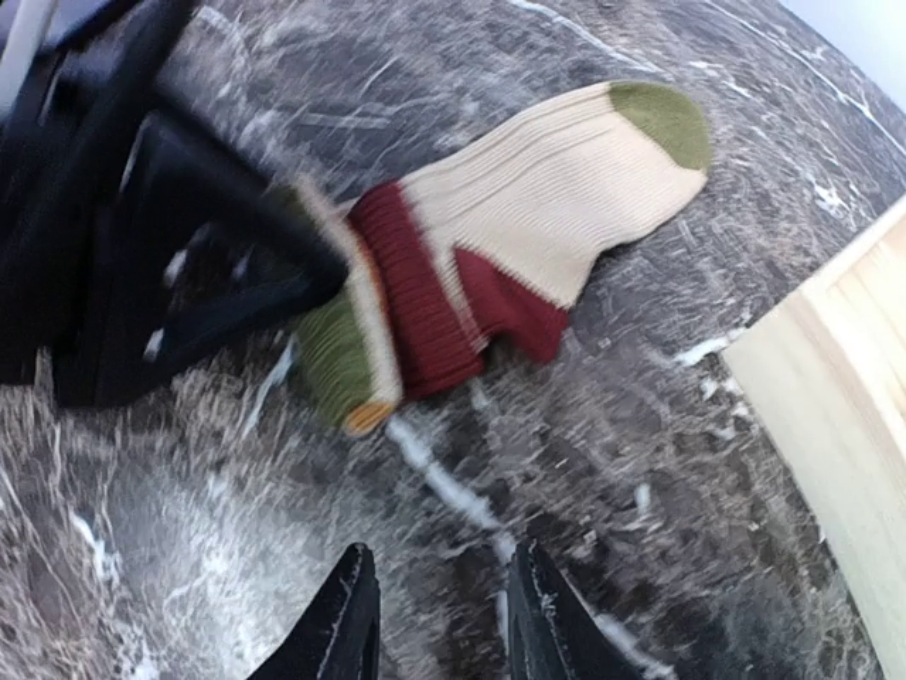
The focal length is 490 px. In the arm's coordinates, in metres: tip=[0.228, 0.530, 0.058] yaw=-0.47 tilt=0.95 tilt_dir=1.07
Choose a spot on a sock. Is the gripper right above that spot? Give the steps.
Sock: at (486, 241)
Spot straight below the gripper: (436, 585)
Offset right in the image: about 0.017 m
Offset up in the image: about 0.114 m
Image right, in the arm's axes = (cos(yaw), sin(yaw)) = (cos(-0.47), sin(-0.47)) = (0.892, -0.453)
Image up, in the arm's axes = (-sin(yaw), cos(yaw)) = (0.453, 0.892)
Move = offset right * image right + offset up * image up = 0.017 * (0.892, -0.453) + 0.114 * (0.453, 0.892) = (0.067, 0.094) m
New position = tip + move = (0.228, 0.530) + (0.067, 0.094) = (0.295, 0.624) m
Distance to move = sqrt(0.067^2 + 0.094^2) = 0.115 m
Lined up (within 0.02 m)? 0.115 >= 0.02, so no
